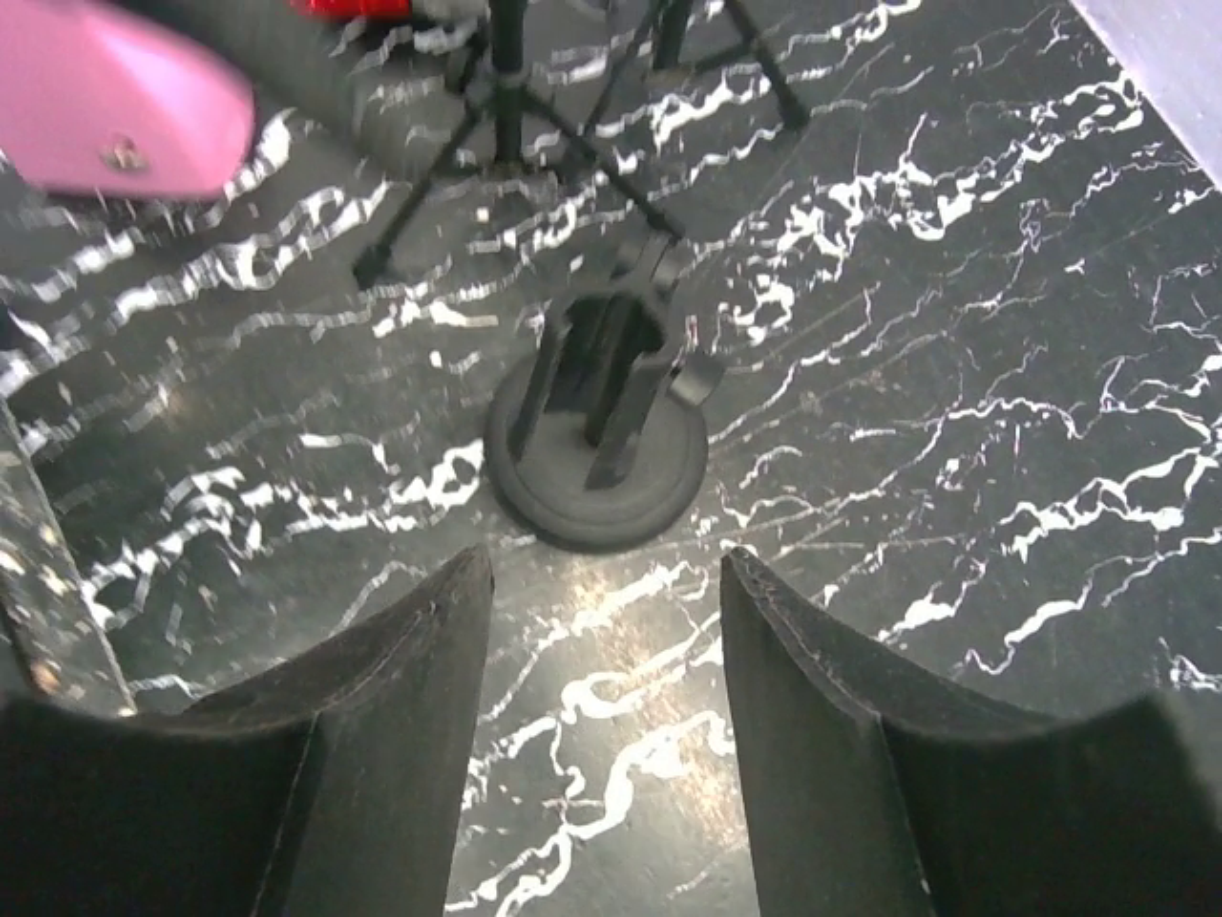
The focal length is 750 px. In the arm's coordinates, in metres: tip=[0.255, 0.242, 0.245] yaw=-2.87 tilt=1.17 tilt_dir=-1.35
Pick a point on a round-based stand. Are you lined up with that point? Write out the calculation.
Round-based stand: at (541, 488)
Spot straight below the gripper: (555, 644)
Error right in the picture ≈ -0.009 m
Error up in the picture ≈ 0.074 m
Picture right, in the arm's axes = (cos(yaw), sin(yaw)) = (cos(-2.87), sin(-2.87)) = (-0.963, -0.268)
Picture up, in the arm's axes = (-sin(yaw), cos(yaw)) = (0.268, -0.963)
Move = error right × picture right + error up × picture up = -0.009 × (-0.963, -0.268) + 0.074 × (0.268, -0.963) = (0.028, -0.069) m
Goal = tip + move = (0.255, 0.242) + (0.028, -0.069) = (0.283, 0.173) m
Distance to move = √(0.028² + (-0.069)²) = 0.074 m
Lined up (within 0.02 m)? 0.074 ≥ 0.02, so no
